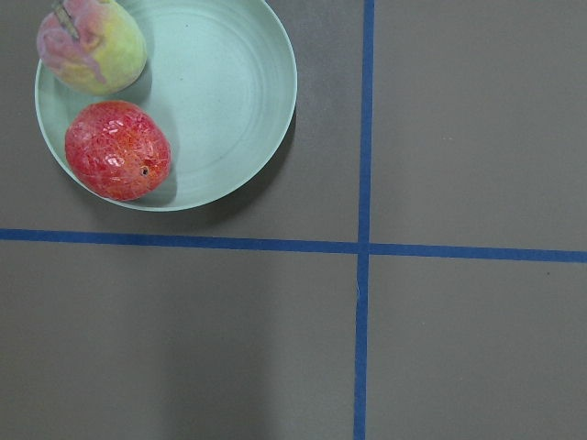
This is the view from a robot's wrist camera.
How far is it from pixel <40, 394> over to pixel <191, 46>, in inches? 13.4
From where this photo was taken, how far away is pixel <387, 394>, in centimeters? 36.8
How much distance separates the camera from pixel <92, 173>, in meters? 0.317
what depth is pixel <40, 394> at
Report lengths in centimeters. 36.6
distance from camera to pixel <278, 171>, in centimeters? 39.0
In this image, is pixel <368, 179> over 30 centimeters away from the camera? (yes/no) yes
